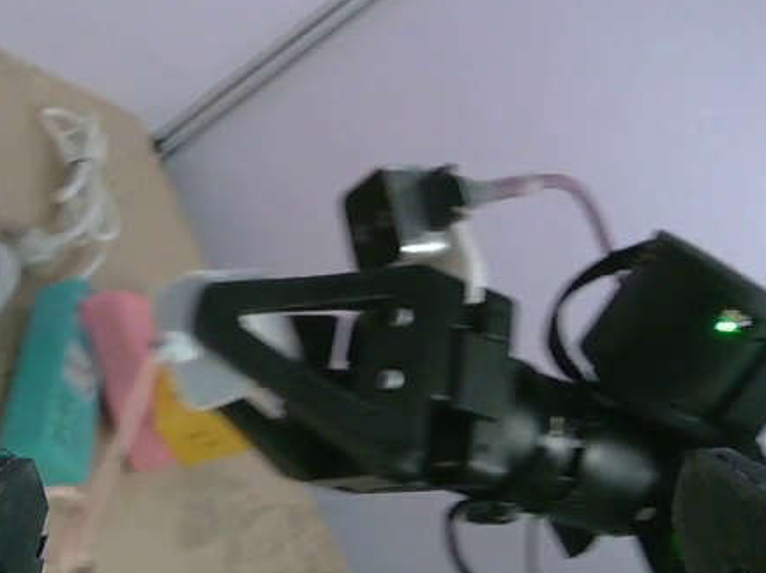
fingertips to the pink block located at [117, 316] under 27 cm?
No

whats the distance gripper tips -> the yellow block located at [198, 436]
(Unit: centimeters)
My estimate: 43.0 cm.

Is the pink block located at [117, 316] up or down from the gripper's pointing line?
In the tool frame, pointing straight at the pink block located at [117, 316] requires the gripper to move down.

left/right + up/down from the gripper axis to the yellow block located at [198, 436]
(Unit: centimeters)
Move 11.3 cm to the left and 26.6 cm down.

